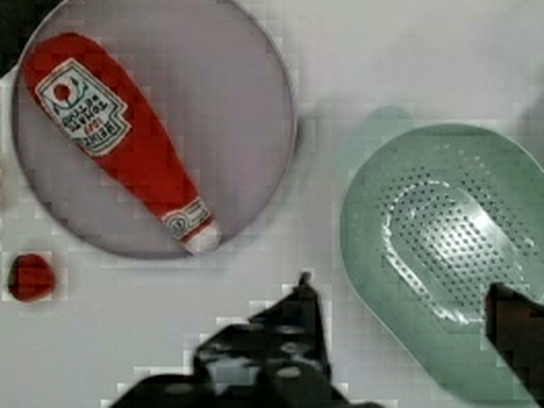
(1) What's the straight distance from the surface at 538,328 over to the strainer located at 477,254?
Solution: 40.5 cm
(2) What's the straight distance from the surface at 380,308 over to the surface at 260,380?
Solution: 41.8 cm
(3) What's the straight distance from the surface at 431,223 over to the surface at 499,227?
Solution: 5.6 cm
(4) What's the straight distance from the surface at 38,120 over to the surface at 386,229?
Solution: 30.9 cm
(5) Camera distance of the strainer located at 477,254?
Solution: 53.9 cm
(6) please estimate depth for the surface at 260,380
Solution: 11.0 cm
